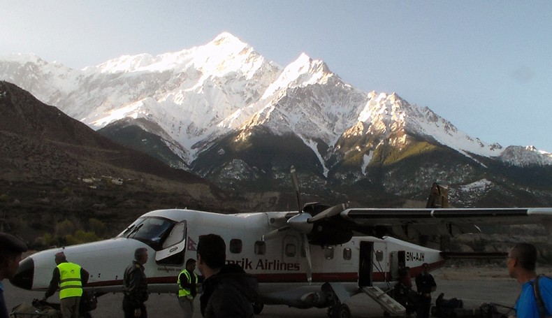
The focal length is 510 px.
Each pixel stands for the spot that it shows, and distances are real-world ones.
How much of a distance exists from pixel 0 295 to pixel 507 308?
14125 mm

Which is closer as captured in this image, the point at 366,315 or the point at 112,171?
the point at 366,315

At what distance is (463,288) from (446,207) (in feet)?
30.7

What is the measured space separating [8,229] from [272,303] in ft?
93.0

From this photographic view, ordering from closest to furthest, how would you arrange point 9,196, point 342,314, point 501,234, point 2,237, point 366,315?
point 2,237 → point 342,314 → point 366,315 → point 9,196 → point 501,234

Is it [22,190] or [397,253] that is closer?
[397,253]

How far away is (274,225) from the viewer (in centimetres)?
1478

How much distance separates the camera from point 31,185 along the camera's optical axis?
51344mm

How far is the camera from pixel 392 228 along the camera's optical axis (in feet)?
46.4

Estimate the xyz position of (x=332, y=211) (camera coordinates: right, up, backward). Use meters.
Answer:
(1.48, -1.36, -13.32)

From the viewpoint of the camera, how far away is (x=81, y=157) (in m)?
74.7

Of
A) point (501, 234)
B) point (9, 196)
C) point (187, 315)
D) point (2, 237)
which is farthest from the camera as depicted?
point (501, 234)

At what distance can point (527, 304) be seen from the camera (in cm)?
436

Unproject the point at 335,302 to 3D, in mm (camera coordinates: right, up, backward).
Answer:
(1675, -4037, -14359)

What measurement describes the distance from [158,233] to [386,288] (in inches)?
319

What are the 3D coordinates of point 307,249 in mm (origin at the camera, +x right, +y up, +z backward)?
(908, -2595, -14625)

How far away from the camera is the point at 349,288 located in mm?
15789

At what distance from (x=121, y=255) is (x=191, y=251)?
180 centimetres

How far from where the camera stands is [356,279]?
15938 mm

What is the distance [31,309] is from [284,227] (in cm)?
756

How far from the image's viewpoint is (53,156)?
2574 inches

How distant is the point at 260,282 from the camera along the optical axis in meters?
14.2

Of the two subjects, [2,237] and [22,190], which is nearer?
[2,237]
